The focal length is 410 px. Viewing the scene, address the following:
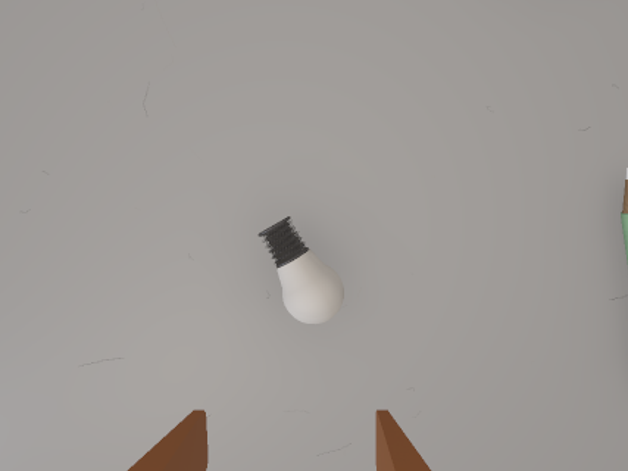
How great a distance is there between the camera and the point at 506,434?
0.20 meters

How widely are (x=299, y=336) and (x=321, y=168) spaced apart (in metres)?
0.08

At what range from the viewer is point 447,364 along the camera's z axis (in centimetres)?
19.7

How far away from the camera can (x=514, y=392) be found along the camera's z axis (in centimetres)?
19.8

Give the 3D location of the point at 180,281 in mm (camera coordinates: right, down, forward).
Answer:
(-65, 22, 198)

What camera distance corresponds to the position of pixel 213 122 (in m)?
0.19

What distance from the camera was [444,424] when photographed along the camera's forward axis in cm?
20.1

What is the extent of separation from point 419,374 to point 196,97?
0.17 metres

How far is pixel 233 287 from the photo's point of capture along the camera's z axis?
0.646 ft

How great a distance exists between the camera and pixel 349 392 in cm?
20.1

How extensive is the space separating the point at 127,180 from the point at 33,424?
138 mm

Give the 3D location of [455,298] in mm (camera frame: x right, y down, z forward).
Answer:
(68, 30, 193)

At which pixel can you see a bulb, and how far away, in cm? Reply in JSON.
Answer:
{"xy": [303, 275], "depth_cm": 17.0}

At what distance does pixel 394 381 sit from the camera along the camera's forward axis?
19.9cm

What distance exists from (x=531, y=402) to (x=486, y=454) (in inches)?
1.37
